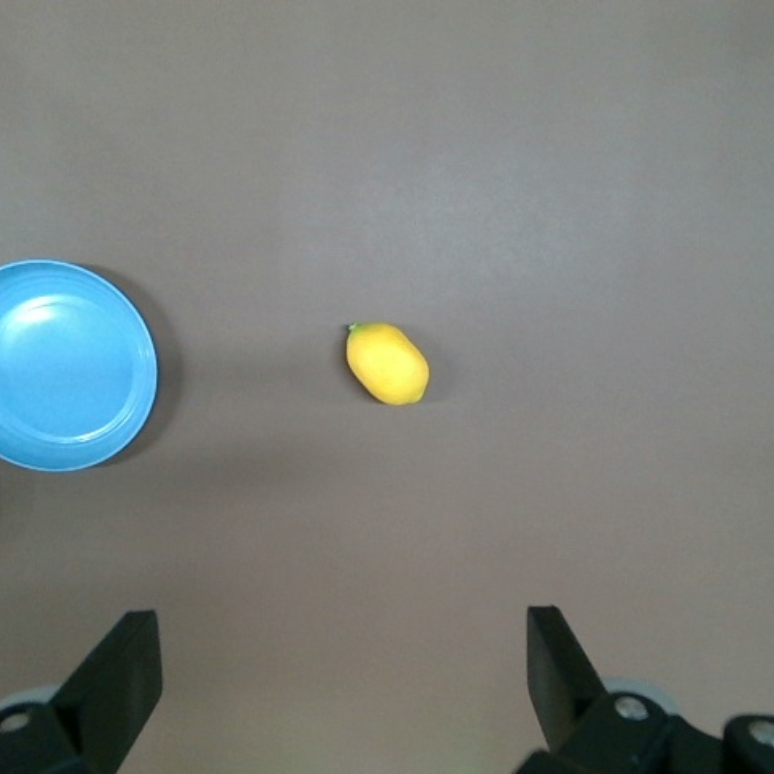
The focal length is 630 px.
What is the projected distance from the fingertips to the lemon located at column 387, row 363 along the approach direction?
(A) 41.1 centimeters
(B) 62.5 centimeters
(A) 41.1 centimeters
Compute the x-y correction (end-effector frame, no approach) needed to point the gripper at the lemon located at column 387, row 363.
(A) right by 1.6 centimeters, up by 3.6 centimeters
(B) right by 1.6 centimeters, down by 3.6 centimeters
(A) right by 1.6 centimeters, up by 3.6 centimeters
